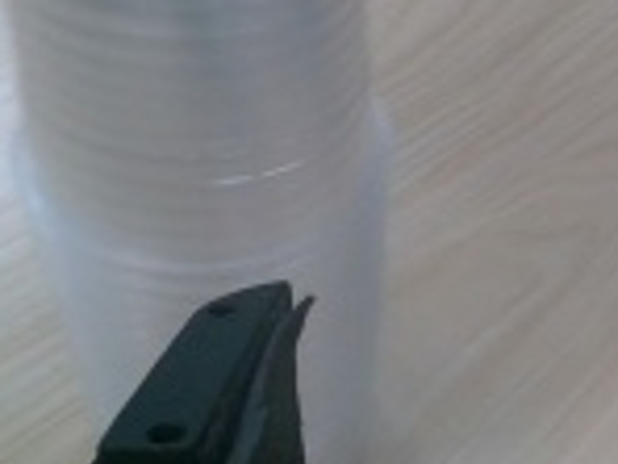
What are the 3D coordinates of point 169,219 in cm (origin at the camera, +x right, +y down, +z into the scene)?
(-2.3, -0.2, 15.6)

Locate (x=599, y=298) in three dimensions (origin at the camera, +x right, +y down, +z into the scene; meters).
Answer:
(0.091, 0.021, 0.275)

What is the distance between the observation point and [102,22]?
5.38 inches

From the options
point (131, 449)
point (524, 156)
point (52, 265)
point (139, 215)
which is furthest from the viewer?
point (524, 156)

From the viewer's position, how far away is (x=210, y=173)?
0.498 ft

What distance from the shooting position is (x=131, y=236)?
0.158 metres

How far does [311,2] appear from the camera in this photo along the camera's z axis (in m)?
0.145

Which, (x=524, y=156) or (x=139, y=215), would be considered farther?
(x=524, y=156)

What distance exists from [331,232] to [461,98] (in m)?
0.197

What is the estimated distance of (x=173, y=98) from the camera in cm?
14.3

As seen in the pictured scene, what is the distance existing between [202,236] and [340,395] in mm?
63

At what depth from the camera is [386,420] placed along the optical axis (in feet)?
0.797

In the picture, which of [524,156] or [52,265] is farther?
[524,156]

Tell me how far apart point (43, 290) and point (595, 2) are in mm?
273

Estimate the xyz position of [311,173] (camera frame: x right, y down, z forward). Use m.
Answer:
(0.001, -0.010, 0.161)

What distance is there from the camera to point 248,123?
149 millimetres

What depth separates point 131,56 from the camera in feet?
0.458

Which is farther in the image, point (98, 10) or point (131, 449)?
point (98, 10)

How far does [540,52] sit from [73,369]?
23.0cm

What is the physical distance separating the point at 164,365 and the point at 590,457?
0.580 ft

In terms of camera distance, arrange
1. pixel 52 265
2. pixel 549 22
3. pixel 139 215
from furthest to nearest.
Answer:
pixel 549 22, pixel 52 265, pixel 139 215

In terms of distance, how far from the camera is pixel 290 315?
0.107 m
